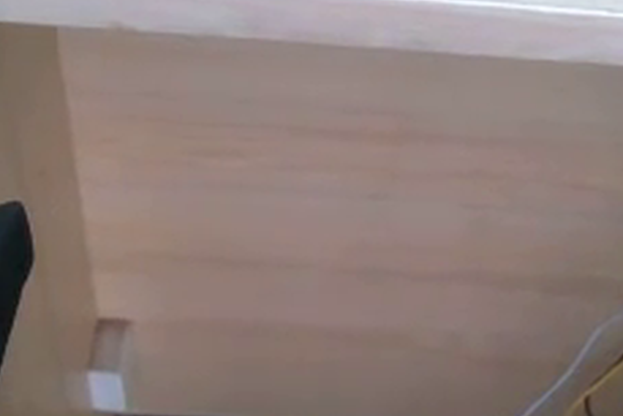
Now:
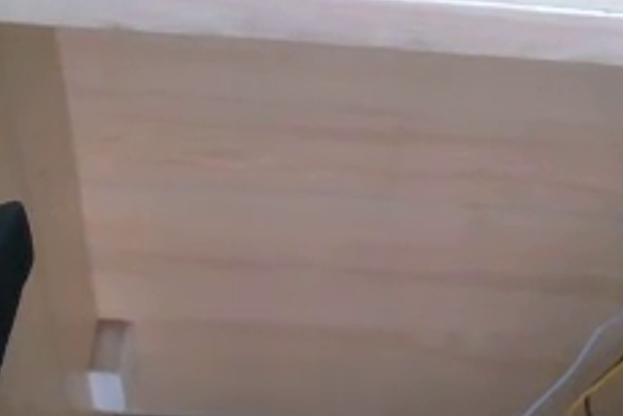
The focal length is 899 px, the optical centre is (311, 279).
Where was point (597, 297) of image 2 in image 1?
[597, 297]
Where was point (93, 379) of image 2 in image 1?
[93, 378]
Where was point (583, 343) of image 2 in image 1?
[584, 343]
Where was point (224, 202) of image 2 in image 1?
[224, 202]
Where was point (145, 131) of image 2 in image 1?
[145, 131]
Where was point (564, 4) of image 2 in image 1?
[567, 3]
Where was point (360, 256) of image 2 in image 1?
[360, 256]
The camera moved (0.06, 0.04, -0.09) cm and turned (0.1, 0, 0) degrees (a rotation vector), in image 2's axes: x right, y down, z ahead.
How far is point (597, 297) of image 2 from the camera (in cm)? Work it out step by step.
In image 1: (597, 297)
Lens distortion: small
Without the rotation = (597, 297) rotated by (-0.1, 0, 0) degrees = (597, 299)
Shift in y = 299 - 297 = 2 px, too small to triangulate
Depth by eye: about 104.8 cm
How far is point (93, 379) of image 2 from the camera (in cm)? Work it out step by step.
In image 1: (93, 378)
Lens distortion: small
Without the rotation = (93, 378) rotated by (-0.1, 0, 0) degrees = (93, 380)
Shift in y = 380 - 379 = 1 px, too small to triangulate
Depth by eye: about 103.7 cm
